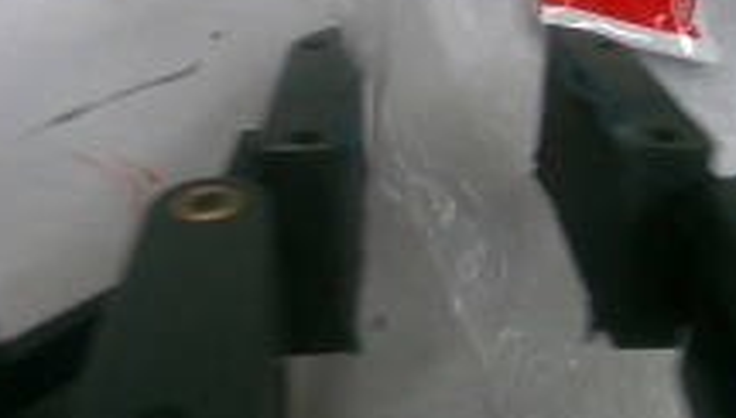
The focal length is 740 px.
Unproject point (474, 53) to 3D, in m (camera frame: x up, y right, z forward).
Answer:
(0.025, 0.017, 0.116)

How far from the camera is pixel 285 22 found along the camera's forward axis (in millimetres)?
111

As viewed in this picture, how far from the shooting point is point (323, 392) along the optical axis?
0.093m

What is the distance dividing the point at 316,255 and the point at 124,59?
46 millimetres

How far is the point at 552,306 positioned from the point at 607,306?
24 mm

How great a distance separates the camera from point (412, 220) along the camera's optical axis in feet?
0.340

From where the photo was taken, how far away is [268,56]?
4.28 inches

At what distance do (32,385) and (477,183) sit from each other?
0.211 ft

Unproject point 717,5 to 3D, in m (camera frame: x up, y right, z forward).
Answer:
(0.038, 0.065, 0.132)

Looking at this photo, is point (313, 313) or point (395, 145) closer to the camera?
point (313, 313)

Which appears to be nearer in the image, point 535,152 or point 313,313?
point 313,313

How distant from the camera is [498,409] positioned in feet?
0.317

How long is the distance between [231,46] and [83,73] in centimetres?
2.0

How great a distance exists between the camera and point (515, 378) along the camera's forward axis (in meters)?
0.098

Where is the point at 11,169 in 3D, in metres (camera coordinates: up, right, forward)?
(0.005, -0.045, 0.096)

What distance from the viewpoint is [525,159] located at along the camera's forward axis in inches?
4.36

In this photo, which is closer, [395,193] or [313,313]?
[313,313]

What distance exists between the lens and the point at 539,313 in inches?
4.03

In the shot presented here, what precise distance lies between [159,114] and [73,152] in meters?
0.012

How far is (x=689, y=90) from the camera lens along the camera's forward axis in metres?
0.122
